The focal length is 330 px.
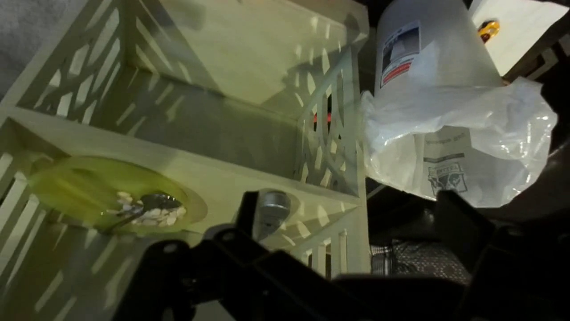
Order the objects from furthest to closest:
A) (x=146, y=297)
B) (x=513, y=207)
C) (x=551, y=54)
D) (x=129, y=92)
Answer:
(x=513, y=207)
(x=551, y=54)
(x=129, y=92)
(x=146, y=297)

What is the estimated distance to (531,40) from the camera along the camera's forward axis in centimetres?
63.1

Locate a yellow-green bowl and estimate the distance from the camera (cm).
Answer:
[107, 179], 37.7 cm

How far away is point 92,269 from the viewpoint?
0.465 metres

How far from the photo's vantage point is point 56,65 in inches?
14.41

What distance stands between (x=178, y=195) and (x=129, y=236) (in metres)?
0.174

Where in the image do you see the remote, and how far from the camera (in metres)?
(274, 209), 0.394 metres

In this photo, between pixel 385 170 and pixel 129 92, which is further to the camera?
pixel 129 92

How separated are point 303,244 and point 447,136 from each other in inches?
12.55

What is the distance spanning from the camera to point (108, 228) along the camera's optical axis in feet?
1.552

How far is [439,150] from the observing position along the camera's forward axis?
0.577m

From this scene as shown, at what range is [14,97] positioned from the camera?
0.311 m

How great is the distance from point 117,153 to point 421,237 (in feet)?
4.939

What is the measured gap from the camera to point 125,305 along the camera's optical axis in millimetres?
84

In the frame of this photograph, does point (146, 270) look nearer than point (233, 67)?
Yes

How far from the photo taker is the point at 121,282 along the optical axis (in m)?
0.471

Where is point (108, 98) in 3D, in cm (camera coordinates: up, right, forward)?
(11.7, -32.7, 59.8)

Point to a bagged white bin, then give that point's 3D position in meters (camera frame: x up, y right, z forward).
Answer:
(445, 107), at (0.063, 0.180, 0.371)

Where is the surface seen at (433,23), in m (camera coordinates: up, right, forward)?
(0.211, 0.223, 0.498)

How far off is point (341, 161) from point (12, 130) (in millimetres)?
387
